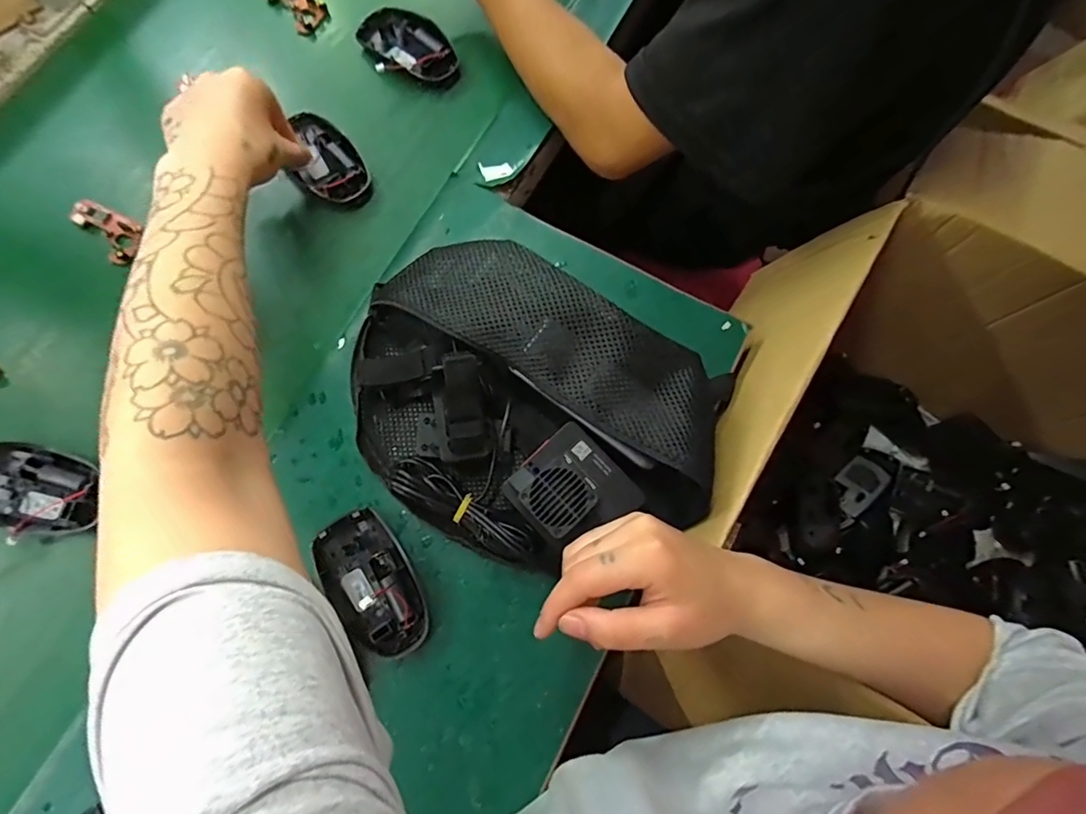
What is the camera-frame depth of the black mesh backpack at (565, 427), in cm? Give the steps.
Edges: (350, 381), (732, 381)
Actual span across the line of sight: about 27.9 cm
Apparent span = 732 - 350 = 382 px
Focal length: about 530 px
Depth = focal length * actual span / apparent span = 530 * 27.9 / 382 = 38.7 cm
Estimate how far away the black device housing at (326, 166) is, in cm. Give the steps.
Edges: (288, 118), (366, 201)
Actual span across the line of sight: about 10.4 cm
Apparent span = sqrt((366 - 288)^2 + (201 - 118)^2) = 114 px
Depth = focal length * actual span / apparent span = 530 * 10.4 / 114 = 48.4 cm
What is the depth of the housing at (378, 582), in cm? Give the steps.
Edges: (335, 521), (411, 652)
Actual span across the line of sight: about 10.8 cm
Apparent span = sqrt((411 - 335)^2 + (652 - 521)^2) = 151 px
Depth = focal length * actual span / apparent span = 530 * 10.8 / 151 = 37.9 cm
